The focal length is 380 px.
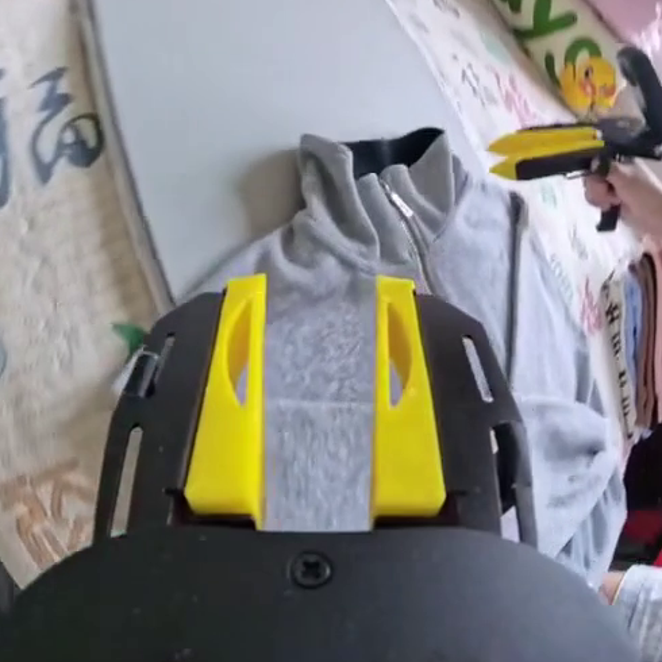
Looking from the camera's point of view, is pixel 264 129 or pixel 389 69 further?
pixel 389 69

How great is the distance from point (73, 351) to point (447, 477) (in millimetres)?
213

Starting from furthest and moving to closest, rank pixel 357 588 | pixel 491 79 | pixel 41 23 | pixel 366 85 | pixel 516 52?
pixel 516 52
pixel 491 79
pixel 366 85
pixel 41 23
pixel 357 588

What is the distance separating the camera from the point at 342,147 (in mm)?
252

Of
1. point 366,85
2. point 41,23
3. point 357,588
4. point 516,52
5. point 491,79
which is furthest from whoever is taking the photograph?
point 516,52

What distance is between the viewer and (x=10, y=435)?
169 millimetres

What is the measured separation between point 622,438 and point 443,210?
26.39 inches

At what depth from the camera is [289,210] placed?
10.71 inches

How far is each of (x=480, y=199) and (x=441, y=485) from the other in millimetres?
439

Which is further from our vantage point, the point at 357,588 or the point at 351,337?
the point at 351,337

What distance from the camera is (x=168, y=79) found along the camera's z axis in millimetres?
230

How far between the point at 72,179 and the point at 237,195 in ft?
0.38

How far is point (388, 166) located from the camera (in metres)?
0.33

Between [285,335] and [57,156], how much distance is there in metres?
0.20

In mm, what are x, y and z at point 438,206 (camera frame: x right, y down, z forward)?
(105, -118, 345)

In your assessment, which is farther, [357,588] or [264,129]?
[264,129]

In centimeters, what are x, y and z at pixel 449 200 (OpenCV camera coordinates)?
(11.8, -12.5, 34.8)

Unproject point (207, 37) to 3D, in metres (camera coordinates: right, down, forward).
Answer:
(-0.109, -0.253, 0.255)

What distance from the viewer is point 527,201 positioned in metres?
0.54

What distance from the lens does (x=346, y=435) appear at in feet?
0.86

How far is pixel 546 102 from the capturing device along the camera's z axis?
812mm

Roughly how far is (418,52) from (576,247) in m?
0.46

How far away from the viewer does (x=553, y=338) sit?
1.511 feet
